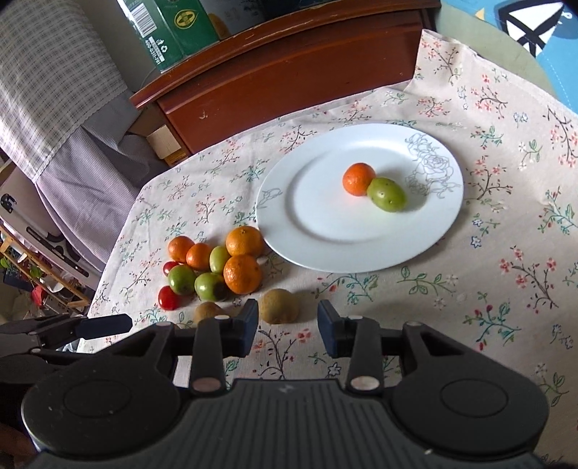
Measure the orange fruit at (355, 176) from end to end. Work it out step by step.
Actual size ≈ 2.4 cm
Edges: (345, 171), (369, 184)
Size in pixels = √((369 - 345)² + (184 - 171)²) = 27 px
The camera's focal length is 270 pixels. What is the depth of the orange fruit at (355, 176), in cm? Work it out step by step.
Distance from the camera = focal length · actual size / size in pixels = 270 · 2.4 / 27 = 24.0 cm
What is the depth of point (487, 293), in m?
0.146
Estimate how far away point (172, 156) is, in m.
0.590
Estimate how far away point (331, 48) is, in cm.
30.1
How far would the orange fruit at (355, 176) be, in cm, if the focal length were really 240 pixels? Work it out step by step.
Distance from the camera = focal length · actual size / size in pixels = 240 · 2.4 / 27 = 21.3 cm
